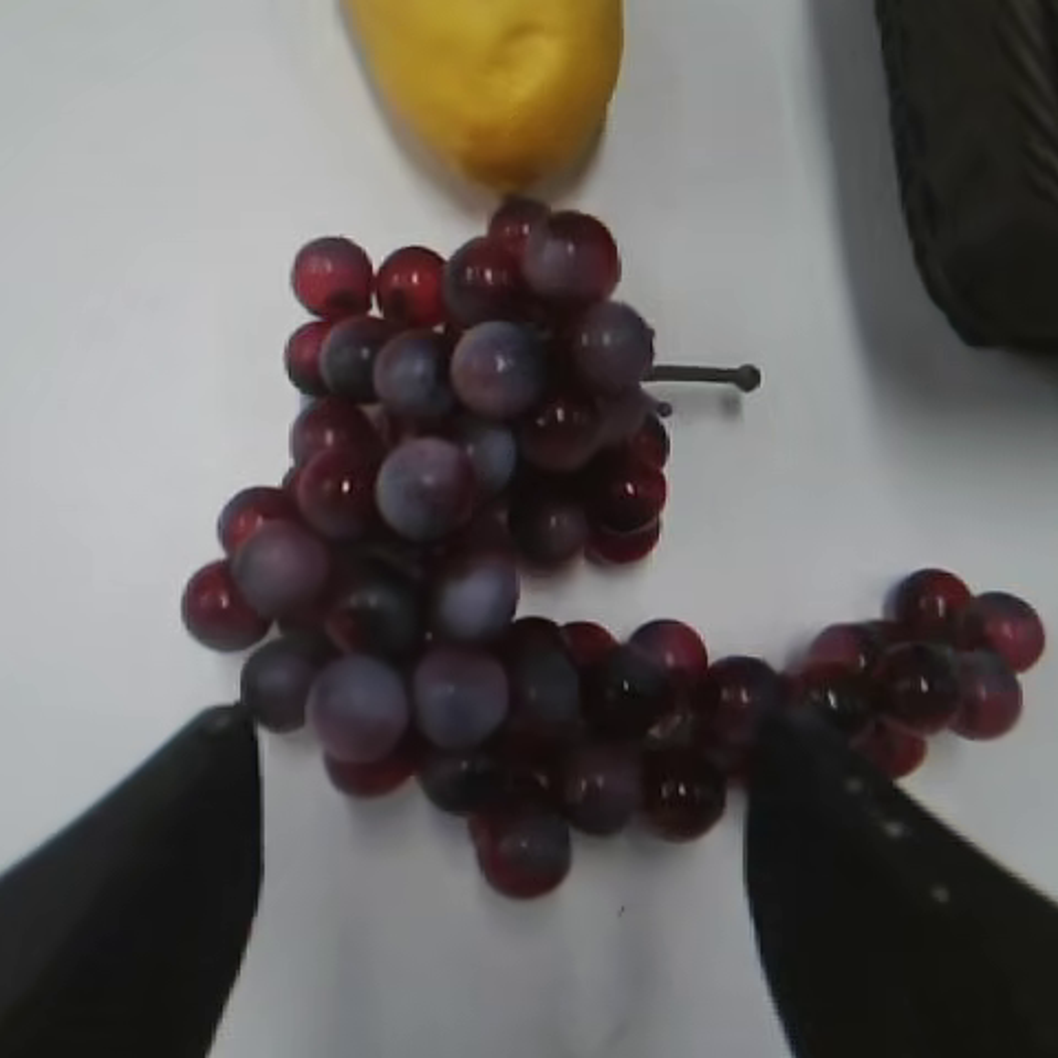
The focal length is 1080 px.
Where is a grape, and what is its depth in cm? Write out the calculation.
Location: (483, 574)
Endpoints: (433, 597), (519, 597)
Apparent span = 519 - 433 = 86 px
Real span: about 1.5 cm
Depth = focal length * real span / apparent span = 1080 * 1.5 / 86 = 18.8 cm
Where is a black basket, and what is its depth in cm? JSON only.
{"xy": [1054, 177], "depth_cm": 18.5}
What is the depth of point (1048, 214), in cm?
18.6
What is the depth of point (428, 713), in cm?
18.6
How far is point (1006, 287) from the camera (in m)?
0.233
